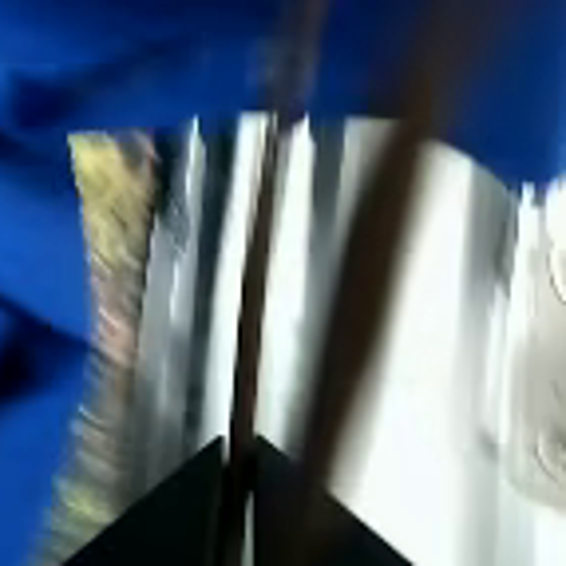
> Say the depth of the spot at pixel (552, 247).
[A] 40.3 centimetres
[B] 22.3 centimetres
[A] 40.3 centimetres
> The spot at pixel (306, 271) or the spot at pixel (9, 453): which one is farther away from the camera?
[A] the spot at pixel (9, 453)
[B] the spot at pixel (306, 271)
[B] the spot at pixel (306, 271)
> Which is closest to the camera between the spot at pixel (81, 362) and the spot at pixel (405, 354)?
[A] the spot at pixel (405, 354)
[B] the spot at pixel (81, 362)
[B] the spot at pixel (81, 362)
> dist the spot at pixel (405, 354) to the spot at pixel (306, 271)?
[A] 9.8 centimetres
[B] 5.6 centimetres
[B] 5.6 centimetres
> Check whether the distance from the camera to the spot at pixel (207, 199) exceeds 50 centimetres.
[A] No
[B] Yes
[A] No
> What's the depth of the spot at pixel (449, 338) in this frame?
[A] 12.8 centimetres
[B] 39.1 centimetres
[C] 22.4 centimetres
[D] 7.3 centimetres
[B] 39.1 centimetres
